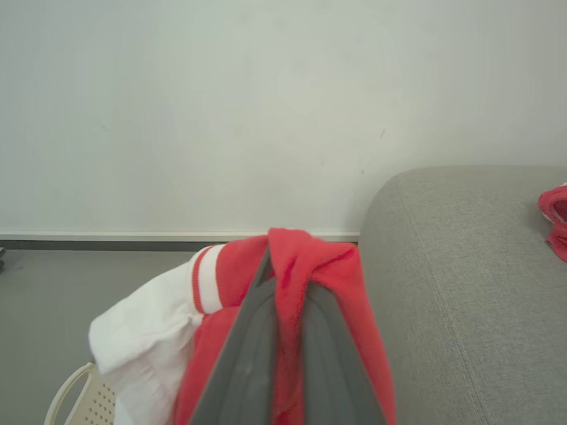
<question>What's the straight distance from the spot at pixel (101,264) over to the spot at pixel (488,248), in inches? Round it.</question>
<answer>Around 35 in.</answer>
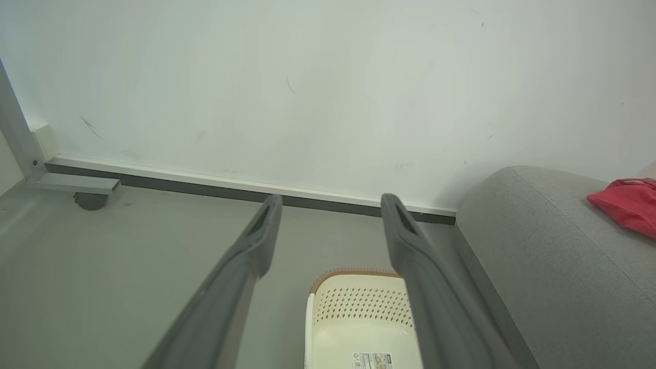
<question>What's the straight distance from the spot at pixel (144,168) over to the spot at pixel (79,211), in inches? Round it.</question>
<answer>Around 7 in.</answer>
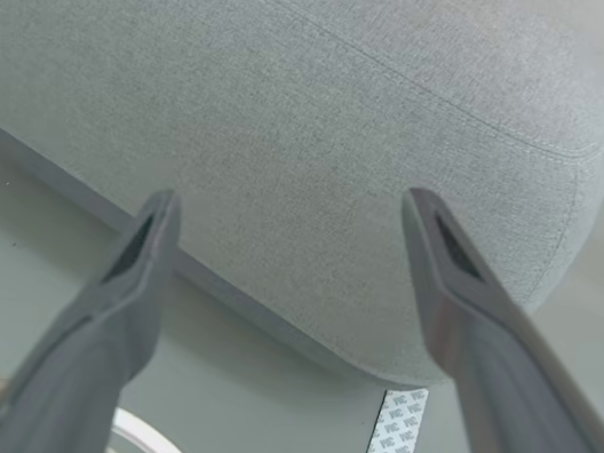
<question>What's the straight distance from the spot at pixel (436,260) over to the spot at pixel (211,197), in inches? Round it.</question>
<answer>Around 13 in.</answer>
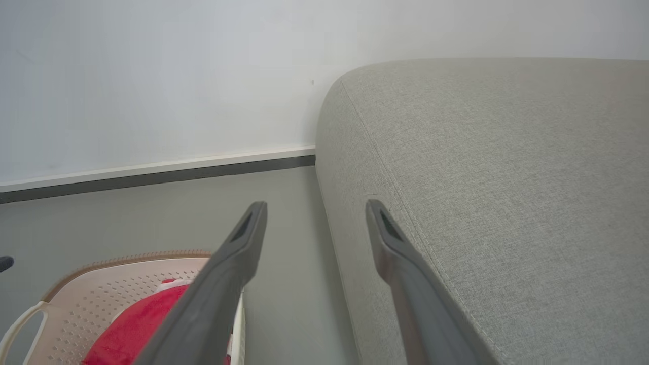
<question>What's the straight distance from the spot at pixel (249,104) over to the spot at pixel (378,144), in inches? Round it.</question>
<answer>Around 16 in.</answer>
